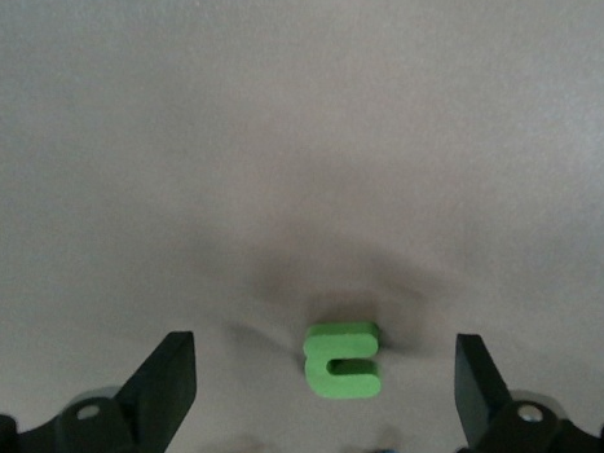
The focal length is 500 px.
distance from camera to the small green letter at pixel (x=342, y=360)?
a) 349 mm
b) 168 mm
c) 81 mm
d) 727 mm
b) 168 mm
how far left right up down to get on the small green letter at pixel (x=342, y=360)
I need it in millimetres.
6 mm right, 1 mm up
